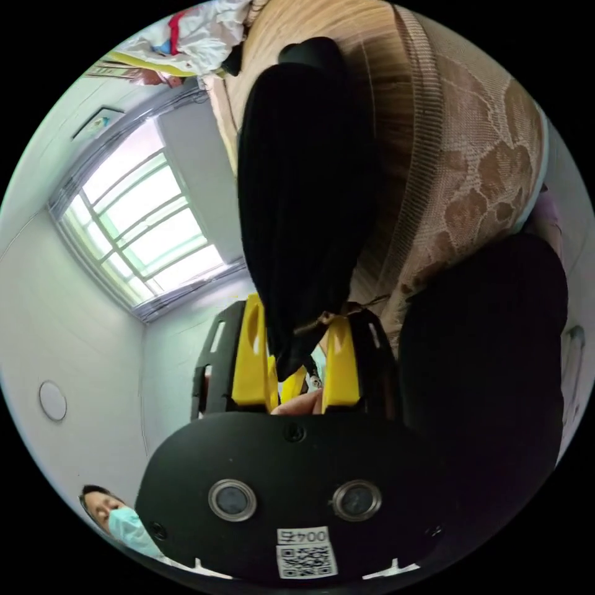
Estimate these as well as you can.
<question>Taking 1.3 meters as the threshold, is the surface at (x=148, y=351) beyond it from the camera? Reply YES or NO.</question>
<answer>YES</answer>
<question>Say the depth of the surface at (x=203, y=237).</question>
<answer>Its depth is about 254.6 centimeters.</answer>
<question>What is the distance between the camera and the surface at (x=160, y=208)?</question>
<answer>Estimated at 189.3 centimeters.</answer>
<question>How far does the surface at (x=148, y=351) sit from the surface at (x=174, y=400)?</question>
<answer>Just about 125.6 centimeters.</answer>
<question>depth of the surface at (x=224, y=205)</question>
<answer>I'd say 218.6 centimeters.</answer>
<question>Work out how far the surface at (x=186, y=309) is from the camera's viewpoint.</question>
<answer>Maybe 296.1 centimeters.</answer>
